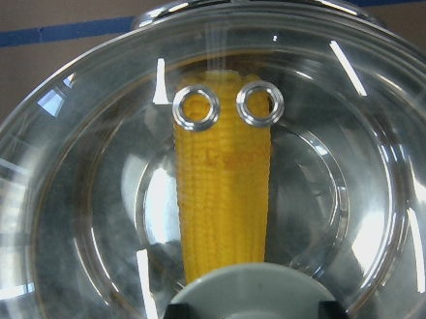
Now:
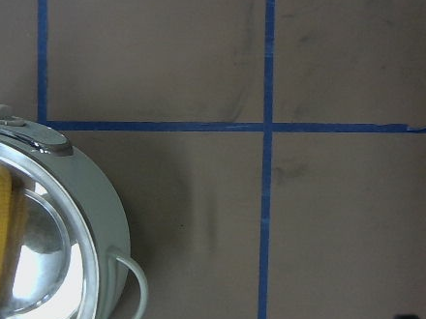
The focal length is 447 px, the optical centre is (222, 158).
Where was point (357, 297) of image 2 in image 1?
out of view
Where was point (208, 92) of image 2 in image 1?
out of view
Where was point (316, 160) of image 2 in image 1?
out of view
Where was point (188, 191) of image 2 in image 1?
out of view
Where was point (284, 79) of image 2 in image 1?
out of view
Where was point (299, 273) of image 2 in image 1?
out of view
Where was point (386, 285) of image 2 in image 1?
out of view
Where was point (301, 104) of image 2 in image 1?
out of view
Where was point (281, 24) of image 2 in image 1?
out of view
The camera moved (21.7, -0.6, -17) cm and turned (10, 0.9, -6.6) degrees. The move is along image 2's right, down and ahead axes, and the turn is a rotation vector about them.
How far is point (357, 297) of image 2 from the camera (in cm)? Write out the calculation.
In image 1: out of view, so can't triangulate
Depth by eye ≈ 49.7 cm
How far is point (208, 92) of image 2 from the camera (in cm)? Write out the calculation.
In image 1: out of view, so can't triangulate
Depth by eye ≈ 48.0 cm
